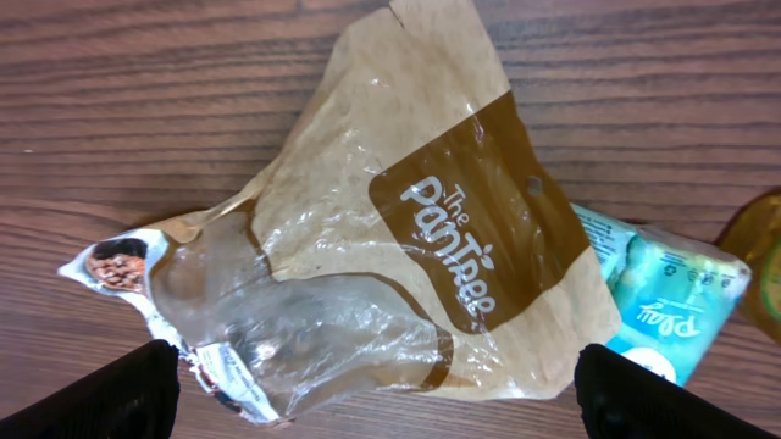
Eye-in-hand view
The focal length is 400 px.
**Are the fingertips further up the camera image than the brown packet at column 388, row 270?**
No.

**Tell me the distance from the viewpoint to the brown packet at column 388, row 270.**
About 14.2 centimeters.

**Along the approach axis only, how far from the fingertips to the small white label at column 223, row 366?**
About 7.0 centimeters.

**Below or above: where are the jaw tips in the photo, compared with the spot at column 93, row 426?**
Above.

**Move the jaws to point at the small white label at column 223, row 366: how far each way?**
7.8 centimeters to the left; 7.2 centimeters down.

